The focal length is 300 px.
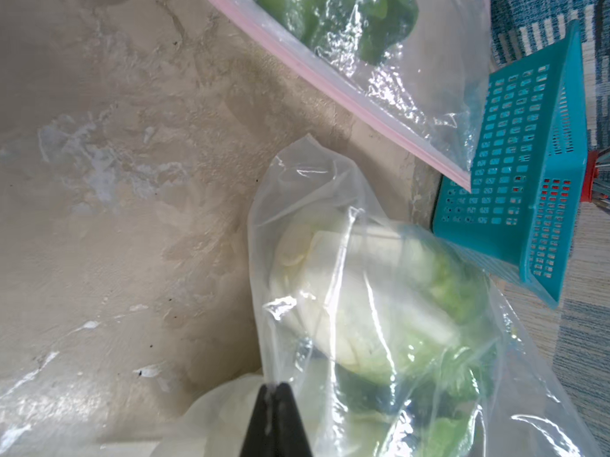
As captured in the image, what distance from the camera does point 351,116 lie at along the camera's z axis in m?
0.253

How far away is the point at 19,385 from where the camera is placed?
0.117 metres

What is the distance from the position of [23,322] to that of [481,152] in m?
0.428

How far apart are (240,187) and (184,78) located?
0.064 meters

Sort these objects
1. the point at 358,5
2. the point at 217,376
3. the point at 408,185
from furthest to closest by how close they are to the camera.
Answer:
1. the point at 408,185
2. the point at 217,376
3. the point at 358,5

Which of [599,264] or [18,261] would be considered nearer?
[18,261]

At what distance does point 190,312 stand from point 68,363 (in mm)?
60

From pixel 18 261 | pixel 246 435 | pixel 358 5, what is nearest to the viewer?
pixel 246 435

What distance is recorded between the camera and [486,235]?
340 mm

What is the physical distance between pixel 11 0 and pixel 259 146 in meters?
0.124

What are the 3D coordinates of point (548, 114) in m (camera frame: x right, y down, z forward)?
(0.241, -0.106, 0.322)

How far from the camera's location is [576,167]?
0.561 meters

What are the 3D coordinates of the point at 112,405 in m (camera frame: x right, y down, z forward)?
(-0.100, 0.086, 0.145)

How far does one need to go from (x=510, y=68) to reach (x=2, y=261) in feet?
1.582

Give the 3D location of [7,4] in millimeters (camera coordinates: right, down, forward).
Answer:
(-112, -80, 101)

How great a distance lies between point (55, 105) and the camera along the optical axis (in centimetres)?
11.5

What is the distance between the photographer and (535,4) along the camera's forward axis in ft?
1.454

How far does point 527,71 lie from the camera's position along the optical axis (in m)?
0.353

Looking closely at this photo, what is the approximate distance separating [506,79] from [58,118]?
0.436m

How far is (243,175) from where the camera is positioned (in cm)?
18.5

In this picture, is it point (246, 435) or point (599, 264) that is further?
point (599, 264)

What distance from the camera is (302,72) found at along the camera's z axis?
0.143 meters

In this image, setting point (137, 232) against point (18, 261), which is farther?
point (137, 232)
